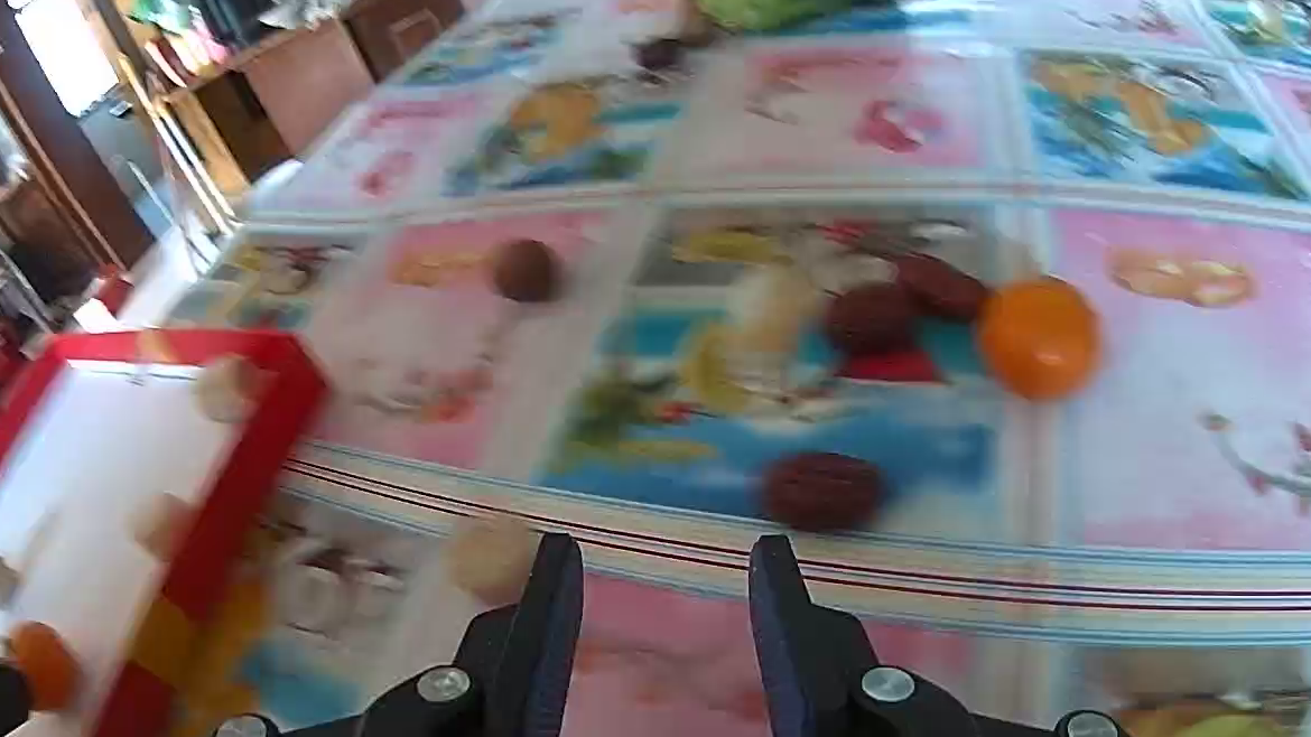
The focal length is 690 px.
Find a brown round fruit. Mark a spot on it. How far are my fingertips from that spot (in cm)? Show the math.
Where the fingertips would meet: at (669, 565), depth ≈ 12.9 cm
Brown round fruit: at (812, 488), depth ≈ 15.5 cm
Ahead = object depth - fingertip depth = 15.5 - 12.9 = 2.6 cm
Right of the fingertips ≈ 3.3 cm
Down from the fingertips ≈ -1.0 cm
Straight-line distance = sqrt(ahead^2 + right^2 + down^2) = sqrt(2.6^2 + 3.3^2 + (-1.0)^2) = 4.3 cm
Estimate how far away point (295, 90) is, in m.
1.396
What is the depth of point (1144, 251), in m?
0.183
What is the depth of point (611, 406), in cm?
20.5
